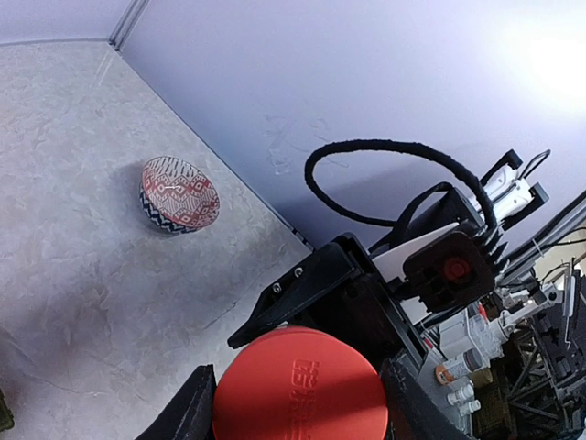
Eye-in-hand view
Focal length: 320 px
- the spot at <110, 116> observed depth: 18 in
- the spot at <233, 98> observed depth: 25 in
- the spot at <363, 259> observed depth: 8 in
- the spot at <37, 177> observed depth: 12 in
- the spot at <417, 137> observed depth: 23 in
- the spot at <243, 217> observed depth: 22 in
